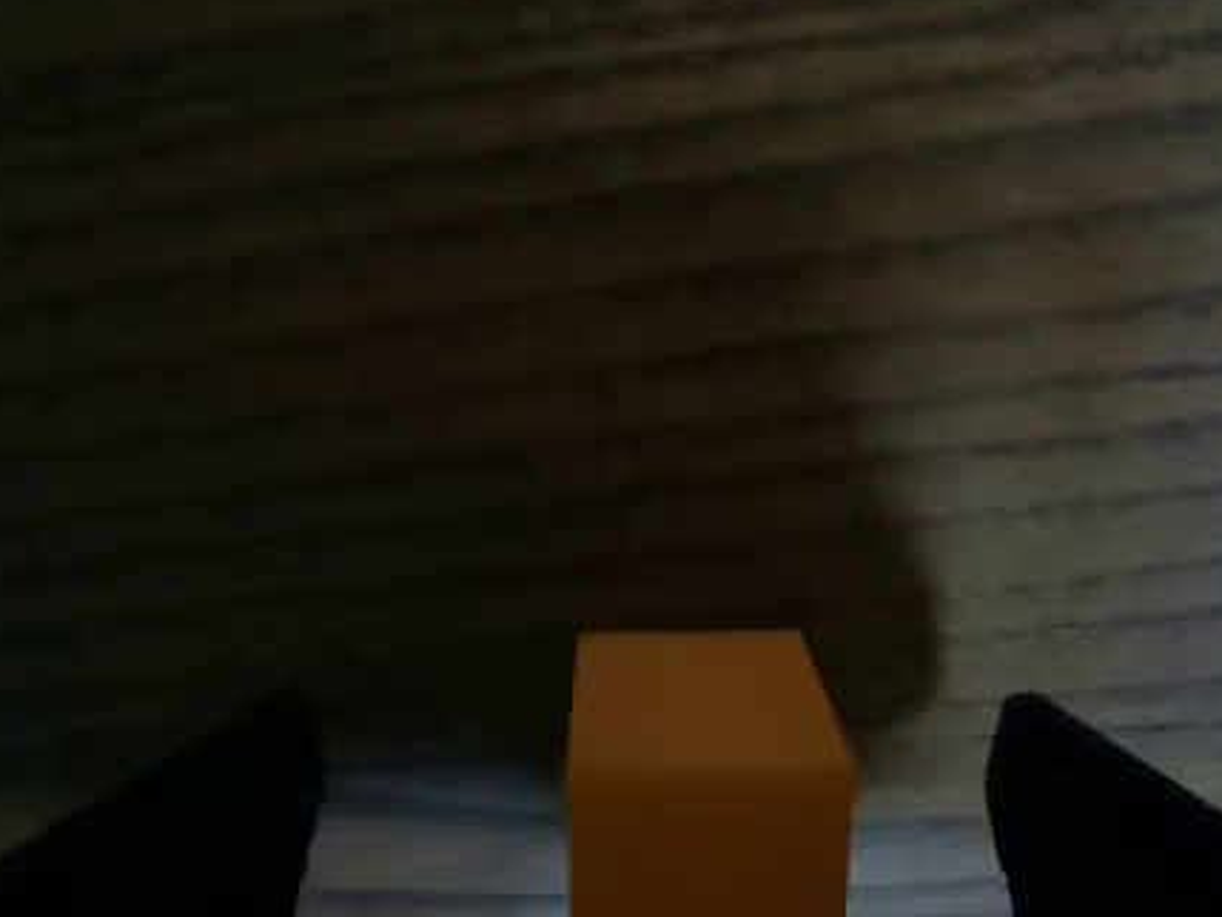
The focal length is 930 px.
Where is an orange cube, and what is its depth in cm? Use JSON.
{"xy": [710, 764], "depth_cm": 8.3}
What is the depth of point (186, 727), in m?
0.110
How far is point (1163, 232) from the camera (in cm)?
10.4
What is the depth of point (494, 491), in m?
0.106
